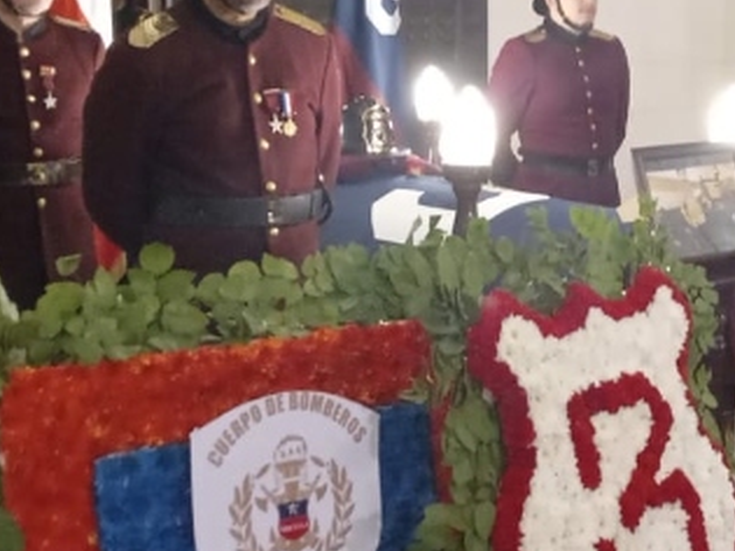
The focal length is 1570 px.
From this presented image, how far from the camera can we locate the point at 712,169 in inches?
126

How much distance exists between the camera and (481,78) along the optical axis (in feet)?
21.1

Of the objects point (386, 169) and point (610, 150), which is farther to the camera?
point (610, 150)

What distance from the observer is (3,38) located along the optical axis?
4044mm

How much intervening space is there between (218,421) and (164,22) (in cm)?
154

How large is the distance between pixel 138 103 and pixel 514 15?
3.65 m

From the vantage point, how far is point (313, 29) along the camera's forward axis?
3.35m

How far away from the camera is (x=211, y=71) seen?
3134 millimetres

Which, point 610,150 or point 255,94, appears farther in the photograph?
point 610,150

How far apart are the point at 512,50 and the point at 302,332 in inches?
139

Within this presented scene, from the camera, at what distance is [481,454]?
1909 mm

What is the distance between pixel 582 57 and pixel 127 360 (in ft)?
12.1

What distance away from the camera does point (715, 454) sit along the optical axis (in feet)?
6.83

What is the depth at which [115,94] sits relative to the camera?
311cm

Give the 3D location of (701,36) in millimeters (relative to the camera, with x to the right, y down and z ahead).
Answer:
(1541, -1114, 7173)

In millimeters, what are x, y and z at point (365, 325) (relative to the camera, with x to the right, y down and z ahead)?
(-1, 61, 1933)

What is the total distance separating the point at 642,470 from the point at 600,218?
0.34 meters

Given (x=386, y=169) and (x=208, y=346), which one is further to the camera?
(x=386, y=169)

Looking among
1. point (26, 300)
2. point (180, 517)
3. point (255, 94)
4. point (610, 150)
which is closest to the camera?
point (180, 517)

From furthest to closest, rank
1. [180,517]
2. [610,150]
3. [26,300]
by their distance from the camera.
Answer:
1. [610,150]
2. [26,300]
3. [180,517]

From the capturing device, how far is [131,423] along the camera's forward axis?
176cm

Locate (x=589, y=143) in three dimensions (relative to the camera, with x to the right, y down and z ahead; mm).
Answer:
(744, -445, 5258)

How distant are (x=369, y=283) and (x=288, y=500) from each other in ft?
0.94
